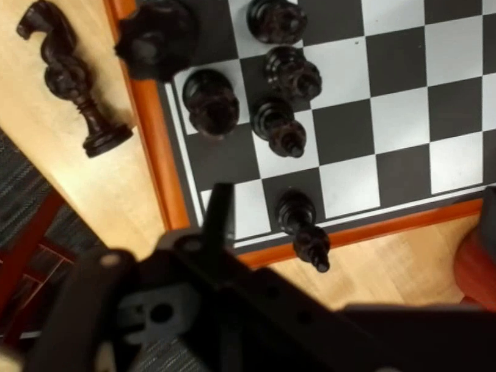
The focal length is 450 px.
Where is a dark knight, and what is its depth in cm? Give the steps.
Pixel: (66, 81)
Opposite edges: (30, 6), (113, 148)
Size in the image = √((113 - 30)² + (148 - 6)²) = 164 px
Real size ≈ 8.8 cm
Distance = focal length × real size / size in the image = 450 × 8.8 / 164 = 24.1 cm
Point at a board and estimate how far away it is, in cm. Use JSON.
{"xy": [402, 120], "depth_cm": 30.0}
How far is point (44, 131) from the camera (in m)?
0.279
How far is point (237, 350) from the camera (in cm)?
9.7
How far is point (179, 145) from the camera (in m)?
0.282
